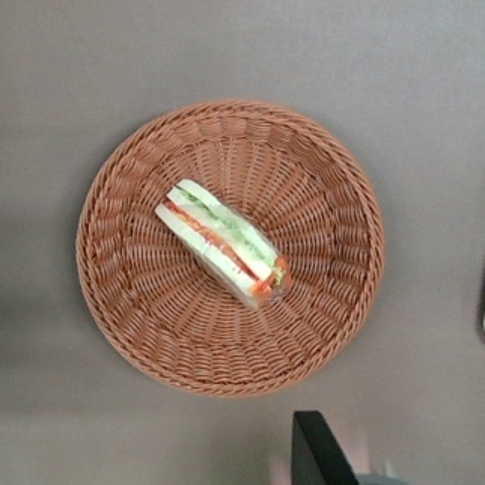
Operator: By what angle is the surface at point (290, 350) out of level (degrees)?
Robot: 44°.
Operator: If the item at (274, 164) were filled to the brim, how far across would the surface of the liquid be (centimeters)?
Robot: 27.6 centimetres.
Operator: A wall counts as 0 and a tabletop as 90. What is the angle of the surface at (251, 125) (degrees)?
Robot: 31°.
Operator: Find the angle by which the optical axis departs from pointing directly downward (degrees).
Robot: 15°.
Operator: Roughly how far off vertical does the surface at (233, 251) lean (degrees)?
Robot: 38°.
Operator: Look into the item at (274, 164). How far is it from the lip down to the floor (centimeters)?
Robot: 4.3 centimetres.
